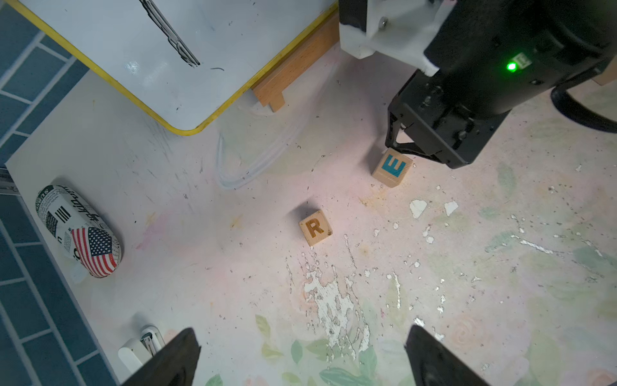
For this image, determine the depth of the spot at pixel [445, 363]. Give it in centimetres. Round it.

It's 7 cm away.

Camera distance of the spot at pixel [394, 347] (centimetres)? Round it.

The depth is 26 cm.

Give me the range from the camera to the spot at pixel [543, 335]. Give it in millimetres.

About 231 mm.

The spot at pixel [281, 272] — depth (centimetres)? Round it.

Estimated at 28 cm.

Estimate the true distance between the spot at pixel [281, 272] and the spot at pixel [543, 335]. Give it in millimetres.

My estimate is 294 mm.

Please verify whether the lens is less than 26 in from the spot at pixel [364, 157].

yes

